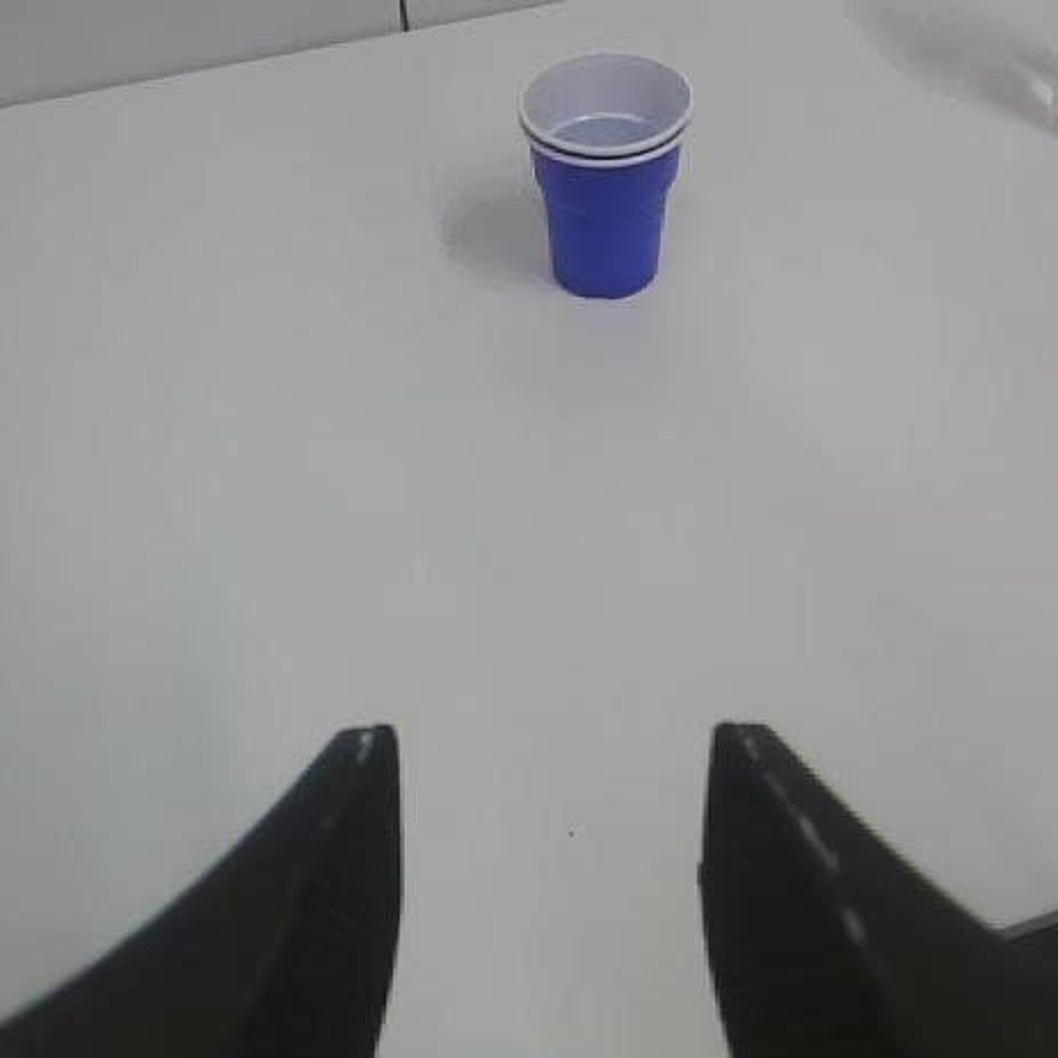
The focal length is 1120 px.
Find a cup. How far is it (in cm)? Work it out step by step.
Position in the image: (604, 115)
Edge pixels: (568, 288), (617, 55)
Size in the image = √((617 − 568)² + (288 − 55)²) = 238 px
True size ≈ 10.2 cm
Depth = focal length × true size / size in the image = 1120 × 10.2 / 238 = 48.0 cm
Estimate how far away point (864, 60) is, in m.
0.630
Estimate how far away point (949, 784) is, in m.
0.364
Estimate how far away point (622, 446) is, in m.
0.463
